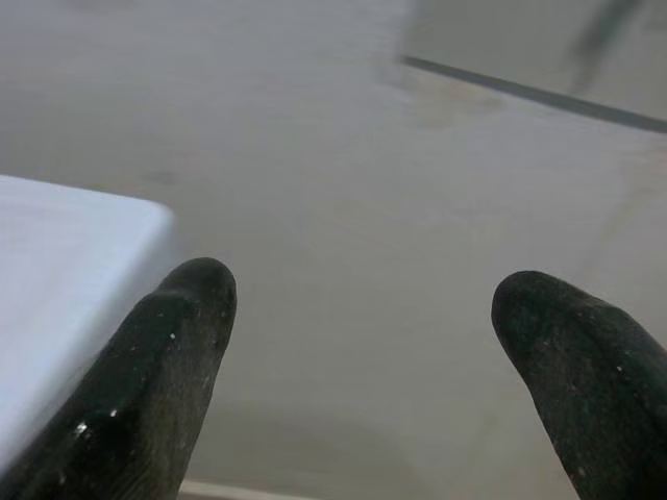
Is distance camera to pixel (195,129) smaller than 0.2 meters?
nope

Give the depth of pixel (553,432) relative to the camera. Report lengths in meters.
roughly 0.081 meters

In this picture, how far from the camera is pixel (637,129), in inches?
roughly 15.7 inches

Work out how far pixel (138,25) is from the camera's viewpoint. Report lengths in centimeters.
roughly 36.0 centimeters

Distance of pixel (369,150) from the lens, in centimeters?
roughly 41.9 centimeters

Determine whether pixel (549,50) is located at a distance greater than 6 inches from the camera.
yep

